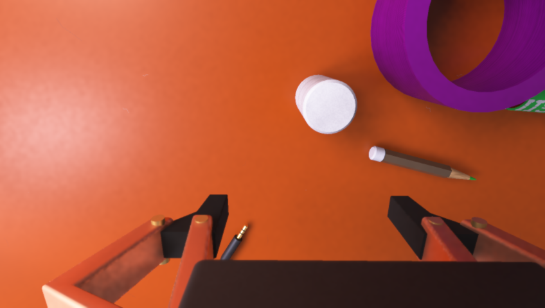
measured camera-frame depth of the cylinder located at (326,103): 6.0 inches
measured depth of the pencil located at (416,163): 8.0 inches
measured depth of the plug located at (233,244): 8.9 inches
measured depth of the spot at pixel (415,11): 5.3 inches
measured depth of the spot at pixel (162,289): 9.8 inches
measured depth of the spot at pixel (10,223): 8.9 inches
